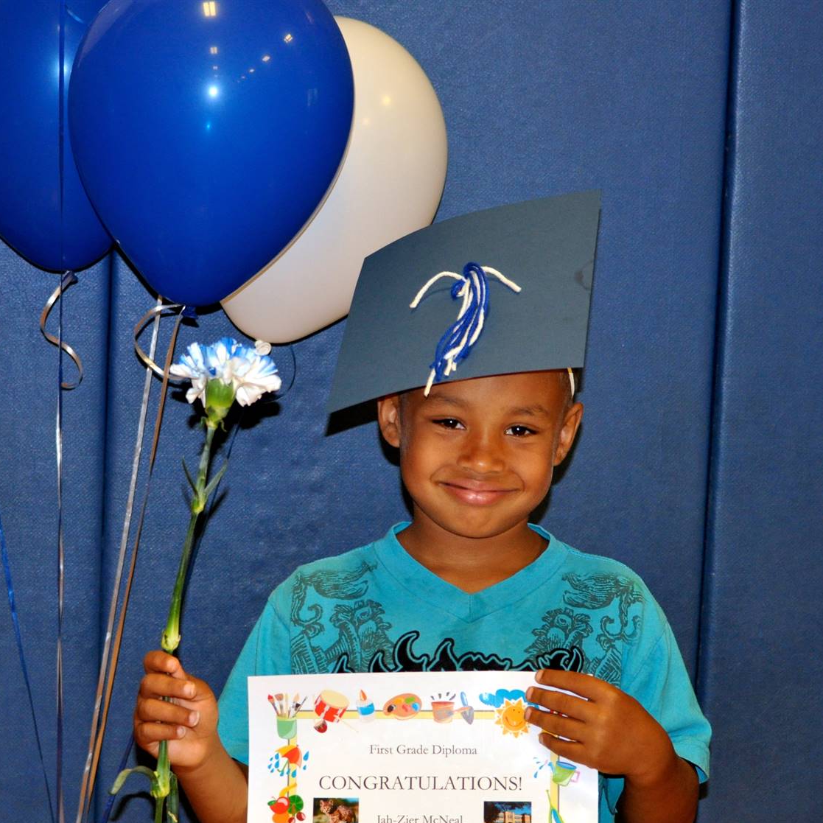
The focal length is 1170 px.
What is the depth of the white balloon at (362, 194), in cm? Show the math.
Edges: (395, 40), (274, 343)
True span ≈ 39.0 cm
Span in the image = √((395 − 274)² + (343 − 40)²) = 326 px
Depth = focal length × true span / span in the image = 1170 × 39.0 / 326 = 140.0 cm
